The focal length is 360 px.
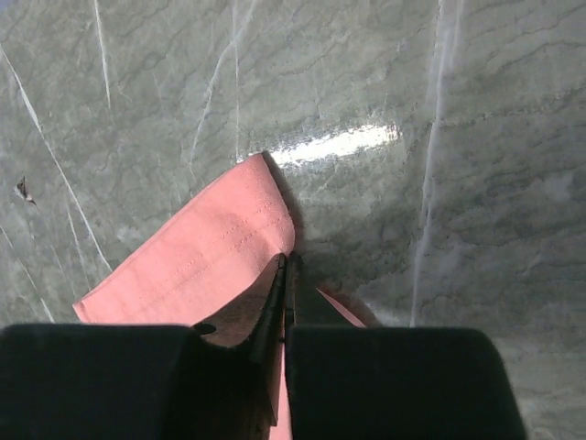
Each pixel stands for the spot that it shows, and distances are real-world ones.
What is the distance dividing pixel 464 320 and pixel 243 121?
11.1 cm

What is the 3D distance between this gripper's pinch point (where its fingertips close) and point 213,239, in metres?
0.038

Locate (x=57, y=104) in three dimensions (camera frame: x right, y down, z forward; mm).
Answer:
(-129, -60, 188)

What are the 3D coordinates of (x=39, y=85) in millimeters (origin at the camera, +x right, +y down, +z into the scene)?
(-139, -71, 190)

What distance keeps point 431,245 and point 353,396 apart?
103 mm

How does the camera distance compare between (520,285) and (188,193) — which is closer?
(520,285)

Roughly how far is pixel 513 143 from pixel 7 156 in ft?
0.904

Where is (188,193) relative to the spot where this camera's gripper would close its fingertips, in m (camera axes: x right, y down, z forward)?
(-0.047, -0.030, 0.017)

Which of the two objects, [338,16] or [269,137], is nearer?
[338,16]

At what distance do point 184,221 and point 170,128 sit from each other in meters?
0.043

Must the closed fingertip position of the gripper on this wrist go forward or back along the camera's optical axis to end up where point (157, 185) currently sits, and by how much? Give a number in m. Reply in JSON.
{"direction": "forward", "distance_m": 0.025}

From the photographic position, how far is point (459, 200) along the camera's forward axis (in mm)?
116

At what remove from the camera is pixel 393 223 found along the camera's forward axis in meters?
0.128

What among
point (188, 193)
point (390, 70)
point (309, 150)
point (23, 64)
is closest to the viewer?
point (390, 70)

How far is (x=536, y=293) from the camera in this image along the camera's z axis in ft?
0.374

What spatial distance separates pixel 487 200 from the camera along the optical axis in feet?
0.368

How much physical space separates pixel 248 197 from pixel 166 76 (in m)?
0.063

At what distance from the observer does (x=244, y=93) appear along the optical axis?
0.453 feet

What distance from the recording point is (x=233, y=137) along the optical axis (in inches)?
5.76

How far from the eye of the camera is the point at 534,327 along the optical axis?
0.385 feet

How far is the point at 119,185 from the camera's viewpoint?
0.610ft

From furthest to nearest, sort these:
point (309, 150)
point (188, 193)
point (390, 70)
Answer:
point (188, 193) > point (309, 150) > point (390, 70)

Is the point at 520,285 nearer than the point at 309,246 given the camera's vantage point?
Yes

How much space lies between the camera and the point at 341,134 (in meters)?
0.126

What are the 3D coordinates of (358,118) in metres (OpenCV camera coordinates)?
(0.020, -0.034, 0.122)

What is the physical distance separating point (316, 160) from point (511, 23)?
0.232ft

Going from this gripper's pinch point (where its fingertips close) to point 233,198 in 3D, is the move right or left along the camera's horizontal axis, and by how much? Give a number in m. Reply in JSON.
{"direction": "left", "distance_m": 0.023}
